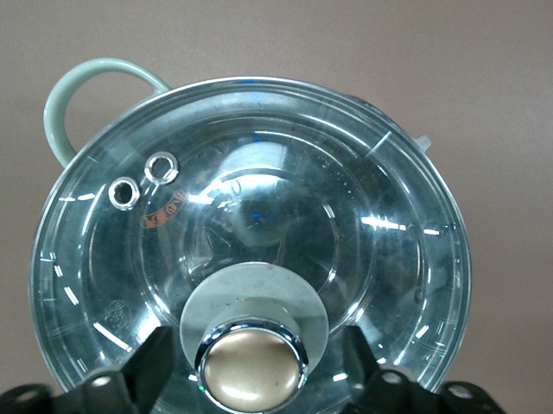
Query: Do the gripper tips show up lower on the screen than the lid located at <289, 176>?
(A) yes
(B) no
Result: (A)
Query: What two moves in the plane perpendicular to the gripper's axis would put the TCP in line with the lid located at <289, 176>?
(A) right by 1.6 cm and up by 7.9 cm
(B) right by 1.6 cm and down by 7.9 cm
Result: (A)
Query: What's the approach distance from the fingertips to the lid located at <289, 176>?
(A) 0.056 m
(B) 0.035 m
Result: (B)
